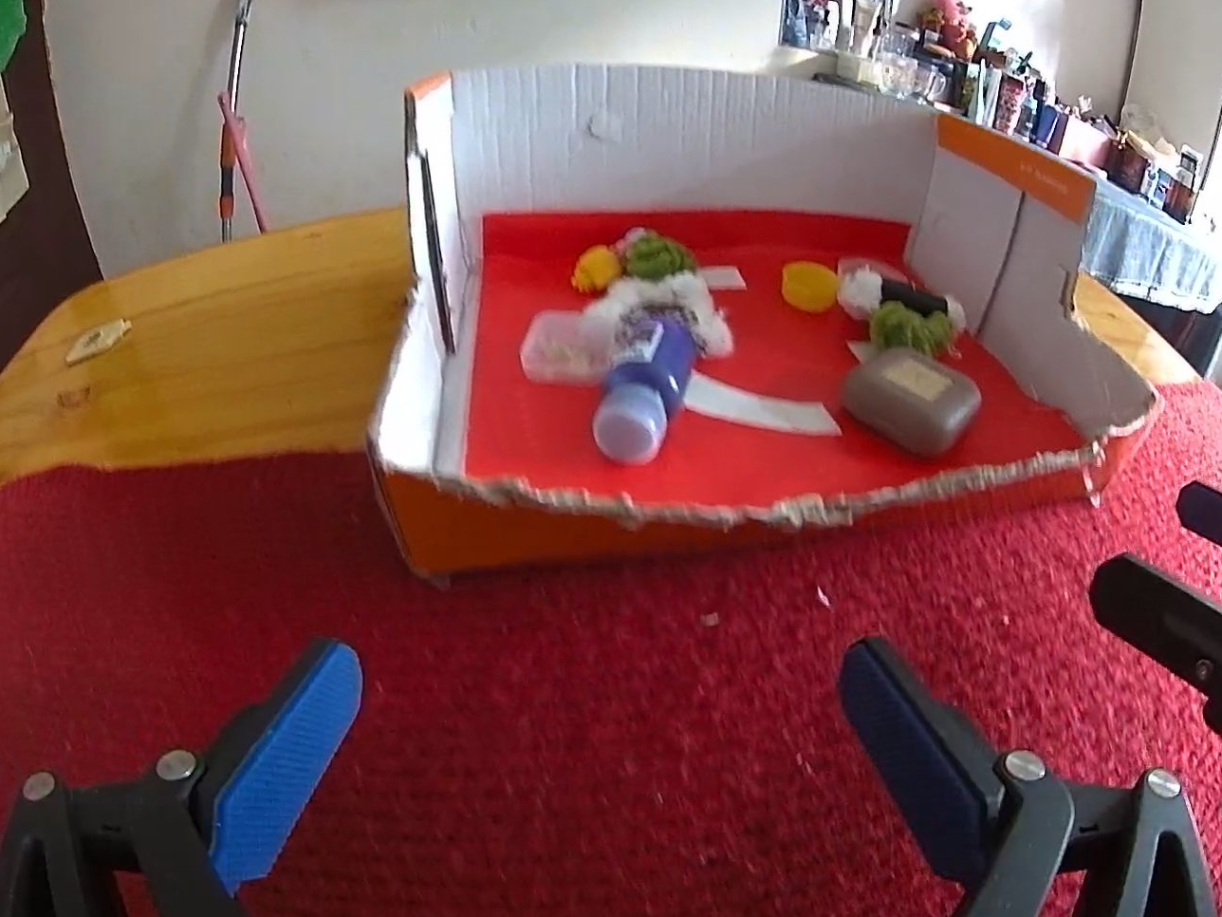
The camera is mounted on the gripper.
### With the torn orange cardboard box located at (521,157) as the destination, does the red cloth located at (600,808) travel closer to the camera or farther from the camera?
Farther

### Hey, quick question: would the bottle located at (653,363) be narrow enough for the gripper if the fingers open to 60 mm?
Yes

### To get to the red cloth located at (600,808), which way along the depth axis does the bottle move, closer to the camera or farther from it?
Closer

